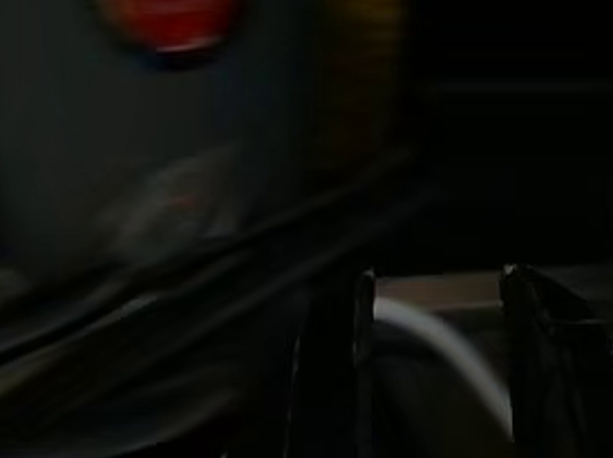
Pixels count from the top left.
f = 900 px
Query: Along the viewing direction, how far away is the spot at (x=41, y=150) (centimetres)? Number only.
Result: 29
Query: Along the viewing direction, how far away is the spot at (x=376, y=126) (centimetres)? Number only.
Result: 46
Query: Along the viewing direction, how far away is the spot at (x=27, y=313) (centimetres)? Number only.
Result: 24
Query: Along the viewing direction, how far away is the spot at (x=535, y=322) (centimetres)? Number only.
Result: 9
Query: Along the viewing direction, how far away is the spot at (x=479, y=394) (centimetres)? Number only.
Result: 43
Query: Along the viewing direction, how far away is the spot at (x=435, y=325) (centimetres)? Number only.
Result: 42
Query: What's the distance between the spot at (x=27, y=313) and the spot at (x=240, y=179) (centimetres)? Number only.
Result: 8
